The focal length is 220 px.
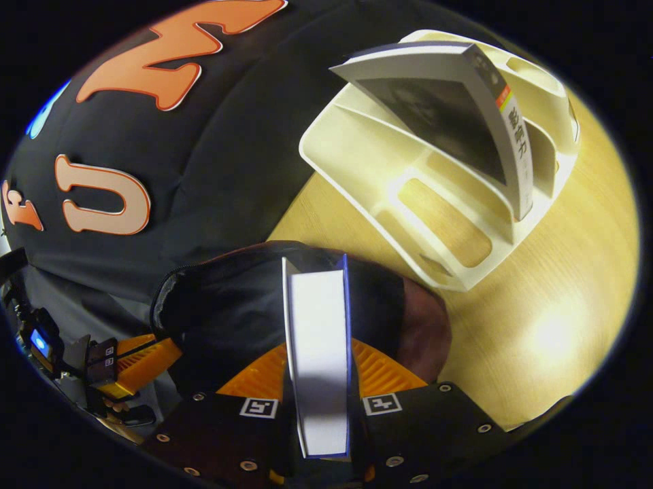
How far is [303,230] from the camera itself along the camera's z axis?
54.7 cm

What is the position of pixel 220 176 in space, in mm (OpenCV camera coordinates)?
(-227, -170, 412)

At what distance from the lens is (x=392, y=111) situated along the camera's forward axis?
21.7 cm

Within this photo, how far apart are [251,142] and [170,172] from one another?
0.610ft

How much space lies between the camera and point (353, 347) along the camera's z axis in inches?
4.71

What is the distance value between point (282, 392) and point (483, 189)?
0.321 meters

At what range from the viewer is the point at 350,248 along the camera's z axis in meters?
0.414

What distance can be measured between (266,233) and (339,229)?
0.263 meters

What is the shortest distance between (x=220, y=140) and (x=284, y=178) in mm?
198

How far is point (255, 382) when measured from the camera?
8.1 cm

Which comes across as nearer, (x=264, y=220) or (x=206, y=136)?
(x=206, y=136)

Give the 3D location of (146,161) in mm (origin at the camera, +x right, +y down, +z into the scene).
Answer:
(-356, -195, 295)

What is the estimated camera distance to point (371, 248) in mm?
374

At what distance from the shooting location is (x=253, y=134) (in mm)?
369

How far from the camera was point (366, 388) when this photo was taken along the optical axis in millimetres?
76

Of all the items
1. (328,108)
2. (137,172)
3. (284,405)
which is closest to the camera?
(284,405)

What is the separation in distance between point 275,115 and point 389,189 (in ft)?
0.902

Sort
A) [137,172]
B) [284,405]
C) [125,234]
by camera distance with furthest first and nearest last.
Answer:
1. [125,234]
2. [137,172]
3. [284,405]

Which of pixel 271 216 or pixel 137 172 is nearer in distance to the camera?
pixel 137 172

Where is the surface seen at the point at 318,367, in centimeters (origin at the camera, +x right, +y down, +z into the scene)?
(-0.3, 7.3, 9.7)

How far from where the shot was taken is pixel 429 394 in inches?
2.35

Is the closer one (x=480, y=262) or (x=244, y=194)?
(x=480, y=262)

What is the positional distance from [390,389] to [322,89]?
0.506 metres
